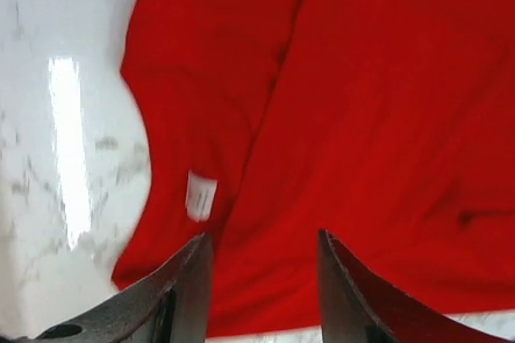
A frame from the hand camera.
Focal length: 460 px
Picture-wise, does getting the small white label to the red cloth at (401, 78) require moving it down or up? up
Toward the red cloth at (401, 78): must the small white label shift left or right in the frame? right
